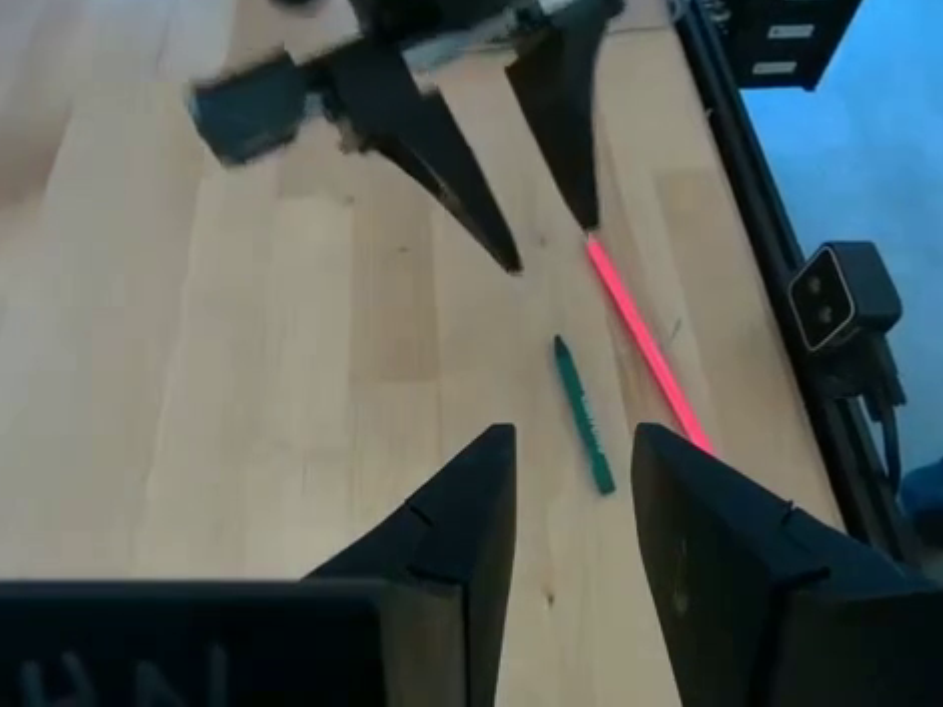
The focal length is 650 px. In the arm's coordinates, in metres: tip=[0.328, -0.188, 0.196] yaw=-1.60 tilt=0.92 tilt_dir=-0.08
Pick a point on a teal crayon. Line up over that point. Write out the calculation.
Teal crayon: pixel (569, 373)
Going straight down, the gripper lands at: (508, 651)
Error right in the picture ≈ 0.031 m
Error up in the picture ≈ 0.134 m
Picture right, in the arm's axes = (cos(yaw), sin(yaw)) = (cos(-1.60), sin(-1.60)) = (-0.029, -1.000)
Picture up, in the arm's axes = (-sin(yaw), cos(yaw)) = (1.000, -0.029)
Move = error right * picture right + error up * picture up = 0.031 * (-0.029, -1.000) + 0.134 * (1.000, -0.029) = (0.133, -0.035) m
Target = tip + move = (0.328, -0.188) + (0.133, -0.035) = (0.461, -0.223) m
Distance to move = sqrt(0.133^2 + (-0.035)^2) = 0.138 m
Already lined up (within 0.02 m)? 0.138 >= 0.02, so no
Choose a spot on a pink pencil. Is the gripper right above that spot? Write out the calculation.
Pink pencil: pixel (603, 265)
Going straight down, the gripper lands at: (508, 651)
Error right in the picture ≈ 0.053 m
Error up in the picture ≈ 0.204 m
Picture right, in the arm's axes = (cos(yaw), sin(yaw)) = (cos(-1.60), sin(-1.60)) = (-0.029, -1.000)
Picture up, in the arm's axes = (-sin(yaw), cos(yaw)) = (1.000, -0.029)
Move = error right * picture right + error up * picture up = 0.053 * (-0.029, -1.000) + 0.204 * (1.000, -0.029) = (0.202, -0.059) m
Target = tip + move = (0.328, -0.188) + (0.202, -0.059) = (0.530, -0.247) m
Distance to move = sqrt(0.202^2 + (-0.059)^2) = 0.210 m
Lined up (within 0.02 m)? 0.210 >= 0.02, so no
